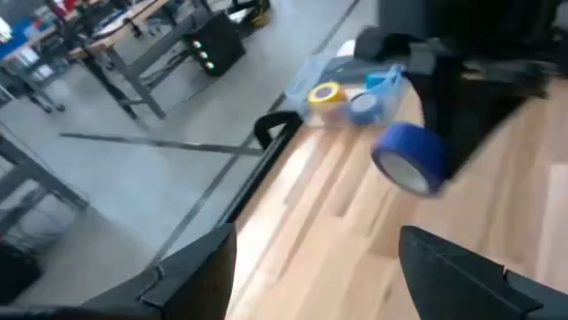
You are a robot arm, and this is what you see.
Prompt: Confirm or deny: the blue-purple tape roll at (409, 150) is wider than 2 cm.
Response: Yes.

